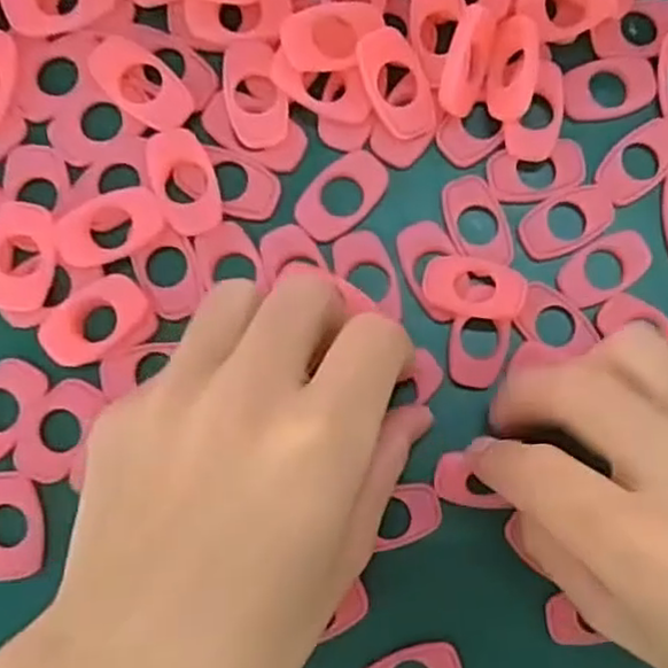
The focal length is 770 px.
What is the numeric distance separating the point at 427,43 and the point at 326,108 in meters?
0.039

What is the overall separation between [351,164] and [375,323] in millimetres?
74

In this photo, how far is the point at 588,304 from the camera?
0.242 m

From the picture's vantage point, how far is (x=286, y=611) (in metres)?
0.178

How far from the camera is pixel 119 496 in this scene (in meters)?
0.192

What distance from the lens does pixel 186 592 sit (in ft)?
0.572

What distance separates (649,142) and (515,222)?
53 mm

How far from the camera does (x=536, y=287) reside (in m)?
0.245

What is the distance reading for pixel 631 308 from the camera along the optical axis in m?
0.238

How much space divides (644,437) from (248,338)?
0.334ft

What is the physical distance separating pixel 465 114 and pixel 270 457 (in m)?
0.137

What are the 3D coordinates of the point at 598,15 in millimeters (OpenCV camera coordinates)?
(87, -103, 246)

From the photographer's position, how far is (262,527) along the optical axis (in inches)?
6.82

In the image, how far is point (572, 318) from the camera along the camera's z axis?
0.799 ft

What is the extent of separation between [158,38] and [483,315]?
5.26 inches

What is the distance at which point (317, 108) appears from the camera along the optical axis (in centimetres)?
25.8

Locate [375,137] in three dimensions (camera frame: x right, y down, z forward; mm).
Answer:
(16, -63, 256)

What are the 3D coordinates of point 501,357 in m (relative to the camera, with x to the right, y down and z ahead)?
(0.055, 0.008, 0.243)
